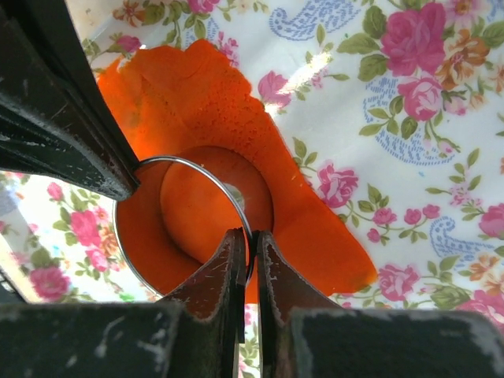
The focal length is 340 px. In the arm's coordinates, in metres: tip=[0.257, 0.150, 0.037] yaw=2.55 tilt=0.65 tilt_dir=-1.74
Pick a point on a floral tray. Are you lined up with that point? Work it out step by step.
Floral tray: at (425, 96)
Spot straight below the gripper: (265, 220)
Offset right in the picture ≈ 0.065 m
Offset up in the picture ≈ 0.061 m
Picture right, in the arm's axes = (cos(yaw), sin(yaw)) = (cos(2.55), sin(2.55)) = (-0.830, 0.558)
Picture up, in the arm's axes = (-sin(yaw), cos(yaw)) = (-0.558, -0.830)
Move = offset right · picture right + offset up · picture up = 0.065 · (-0.830, 0.558) + 0.061 · (-0.558, -0.830) = (-0.088, -0.014) m
Goal = tip + move = (0.257, 0.150) + (-0.088, -0.014) = (0.169, 0.136) m
Length of the move = √((-0.088)² + (-0.014)²) = 0.089 m
Lined up (within 0.02 m)? 0.089 ≥ 0.02, so no
